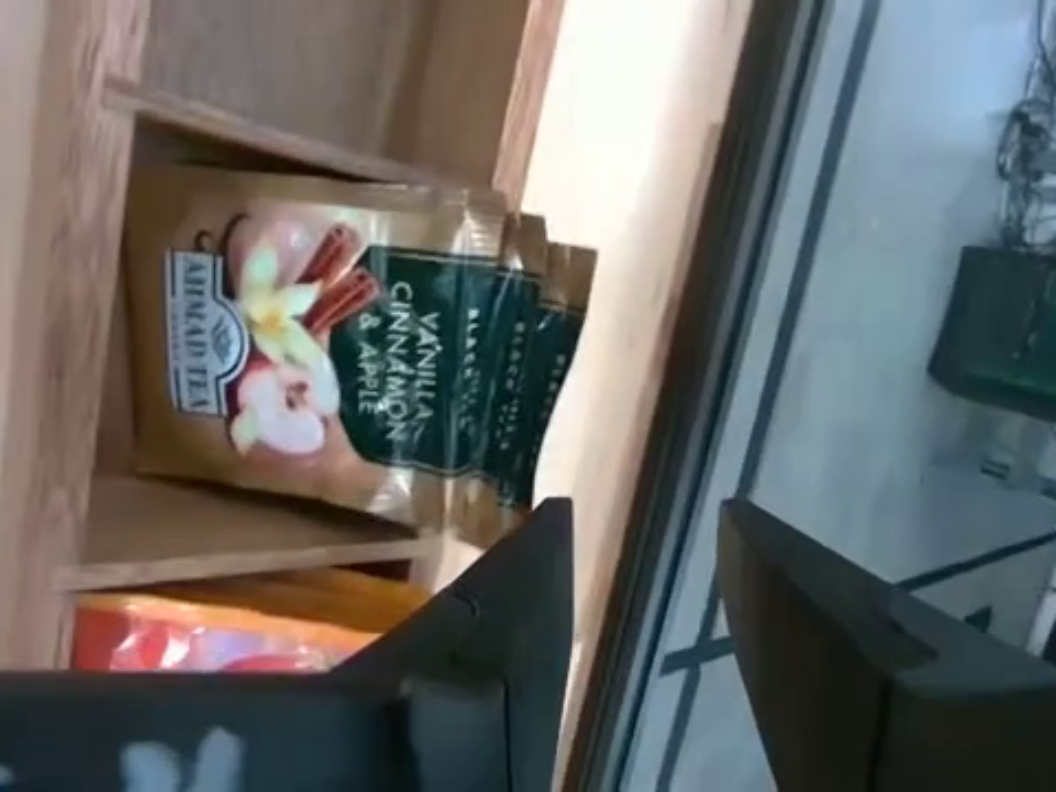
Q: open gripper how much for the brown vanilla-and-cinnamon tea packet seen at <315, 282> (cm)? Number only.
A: 7.2
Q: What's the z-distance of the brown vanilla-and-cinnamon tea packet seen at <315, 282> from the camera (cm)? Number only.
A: 12.6
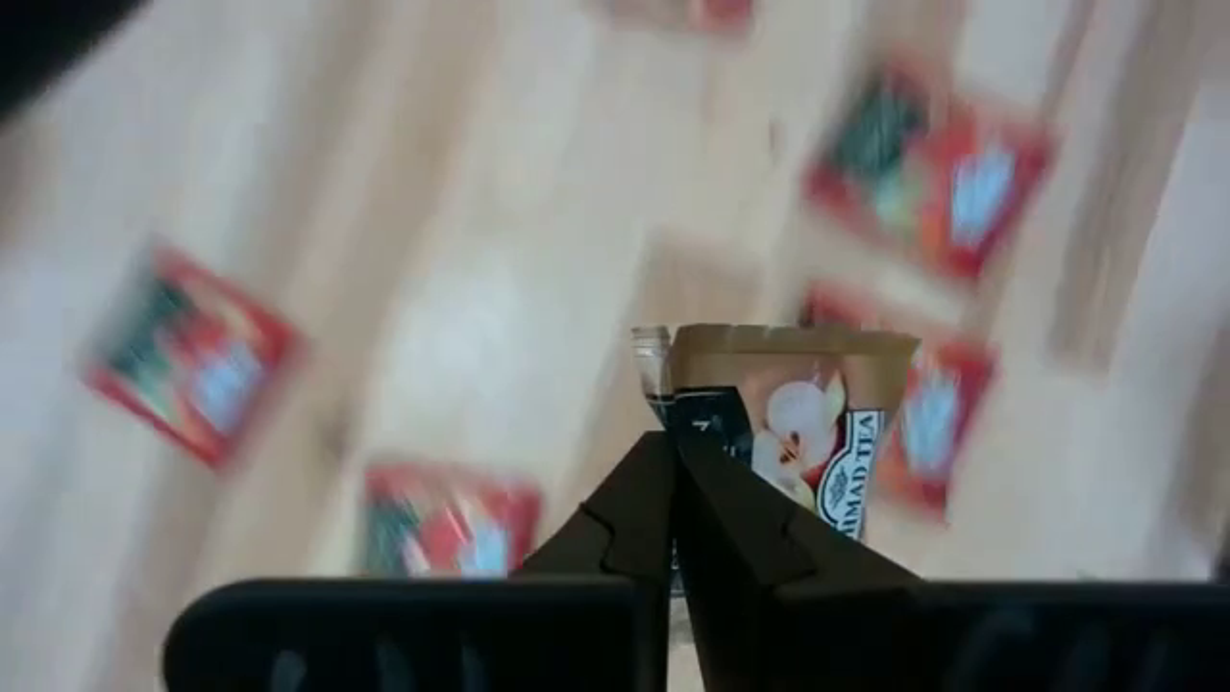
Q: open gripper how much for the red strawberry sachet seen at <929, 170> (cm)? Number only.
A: 7.4
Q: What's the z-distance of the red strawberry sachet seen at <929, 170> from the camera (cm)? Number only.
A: 23.4
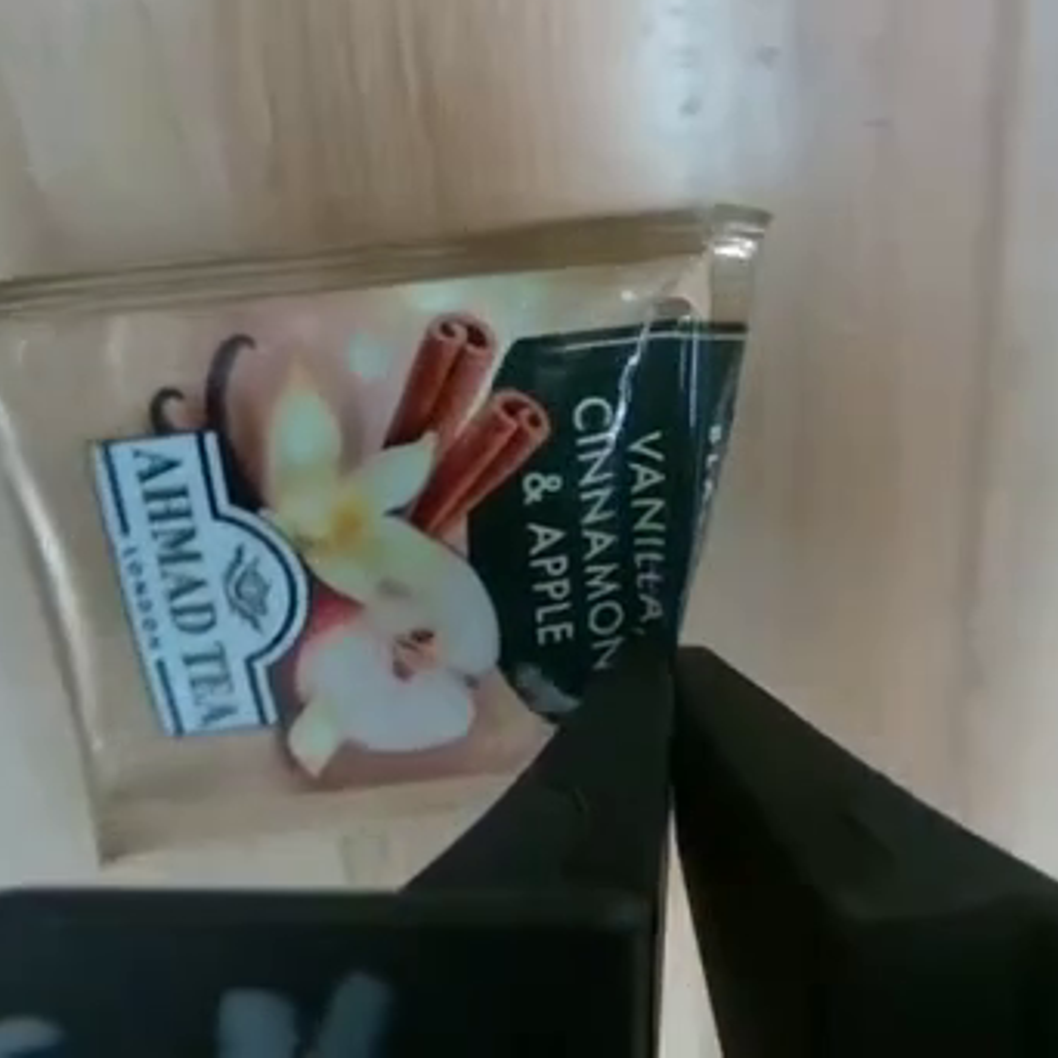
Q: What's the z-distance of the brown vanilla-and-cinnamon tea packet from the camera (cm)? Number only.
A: 9.8
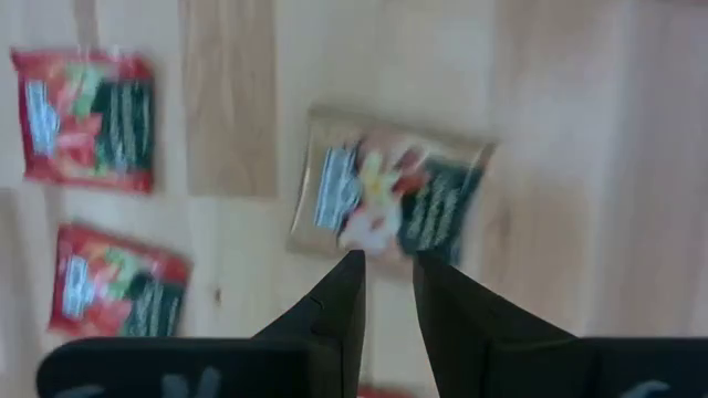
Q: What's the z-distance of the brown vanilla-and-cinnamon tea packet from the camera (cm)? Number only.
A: 14.9
